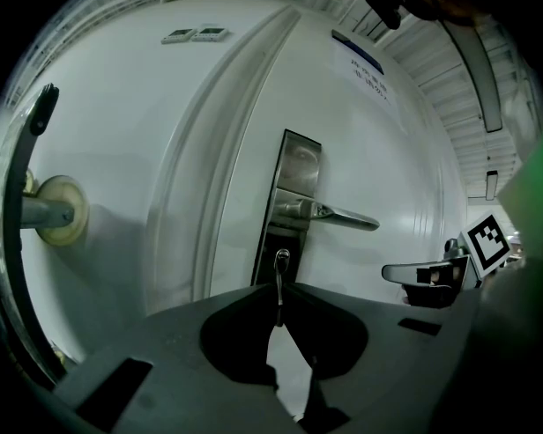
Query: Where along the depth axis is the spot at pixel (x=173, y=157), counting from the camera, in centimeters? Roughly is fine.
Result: 16 cm
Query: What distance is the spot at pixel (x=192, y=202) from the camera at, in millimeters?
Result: 170 mm
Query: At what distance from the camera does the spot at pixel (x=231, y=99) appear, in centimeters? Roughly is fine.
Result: 18 cm
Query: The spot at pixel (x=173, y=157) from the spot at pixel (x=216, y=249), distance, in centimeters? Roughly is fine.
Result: 15 cm
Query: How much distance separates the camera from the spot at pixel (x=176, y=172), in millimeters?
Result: 164 mm
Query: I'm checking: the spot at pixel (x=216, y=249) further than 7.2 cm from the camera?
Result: yep
